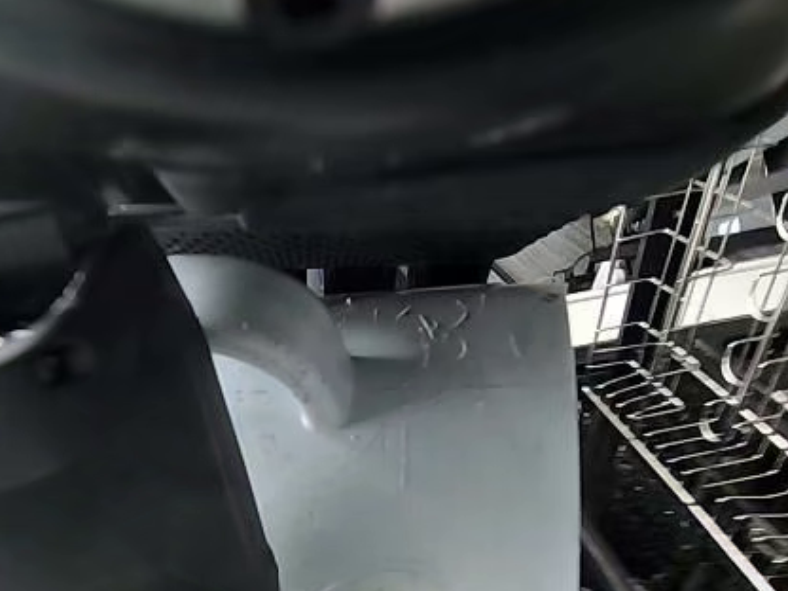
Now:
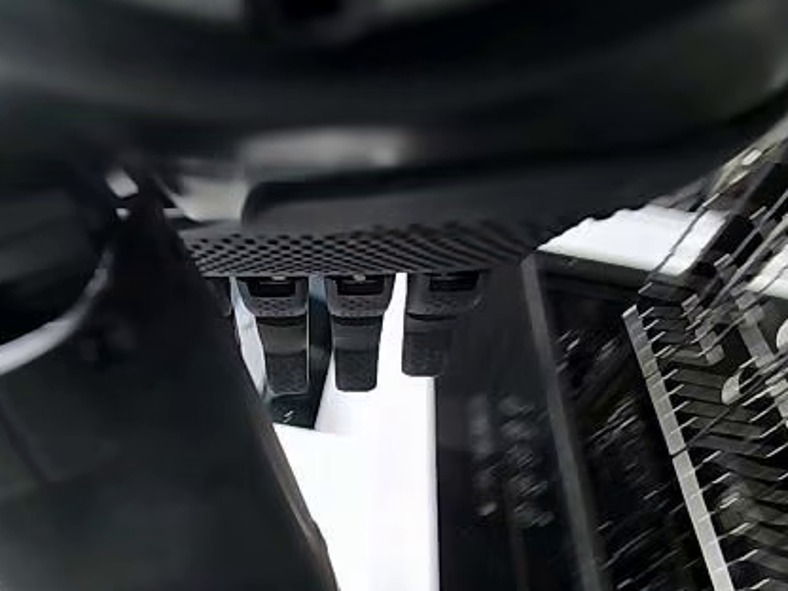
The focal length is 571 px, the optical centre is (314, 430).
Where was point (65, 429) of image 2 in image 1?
on the gripper
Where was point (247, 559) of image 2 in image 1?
on the gripper
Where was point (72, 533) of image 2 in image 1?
on the gripper
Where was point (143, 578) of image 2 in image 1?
on the gripper
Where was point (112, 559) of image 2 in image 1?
on the gripper
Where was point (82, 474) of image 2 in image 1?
on the gripper
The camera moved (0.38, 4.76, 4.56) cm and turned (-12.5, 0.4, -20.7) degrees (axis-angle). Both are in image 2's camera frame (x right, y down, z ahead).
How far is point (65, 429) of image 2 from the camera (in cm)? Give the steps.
In image 1: it moves with the camera, so can't triangulate
Depth by eye ≈ 5.2 cm
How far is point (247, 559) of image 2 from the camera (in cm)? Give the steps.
In image 1: it moves with the camera, so can't triangulate
Depth by eye ≈ 6.5 cm
